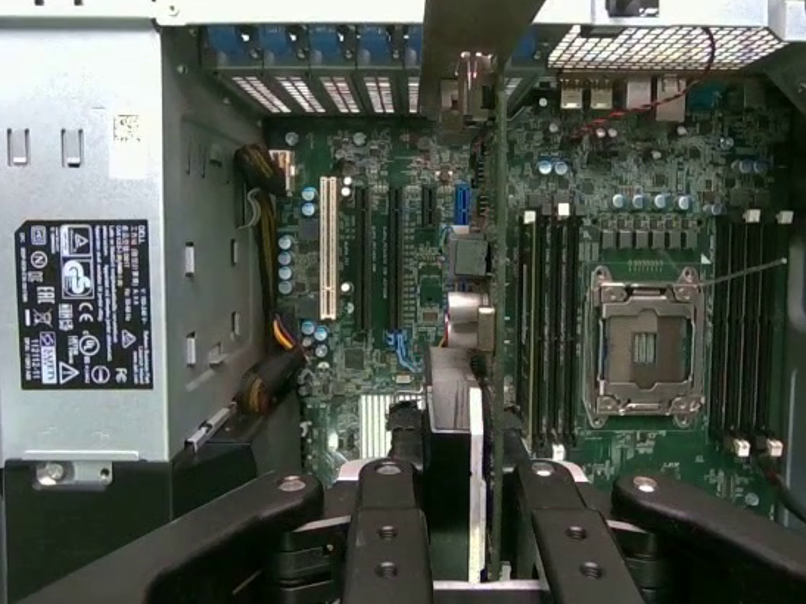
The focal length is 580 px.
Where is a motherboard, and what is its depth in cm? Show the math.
Position in the image: (646, 224)
Edges: (279, 299), (781, 299)
Span in pixels = 781 − 279 = 502 px
True span ≈ 31.6 cm
Depth = focal length × true span ÷ span in pixels = 580 × 31.6 ÷ 502 = 36.5 cm
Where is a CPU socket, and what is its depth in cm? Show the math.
Position in the image: (646, 324)
Edges: (644, 282), (644, 414)
Span in pixels = 414 − 282 = 132 px
True span ≈ 8.4 cm
Depth = focal length × true span ÷ span in pixels = 580 × 8.4 ÷ 132 = 36.9 cm
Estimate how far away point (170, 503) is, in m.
0.222
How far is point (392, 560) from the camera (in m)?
0.079
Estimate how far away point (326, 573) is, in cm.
10.0
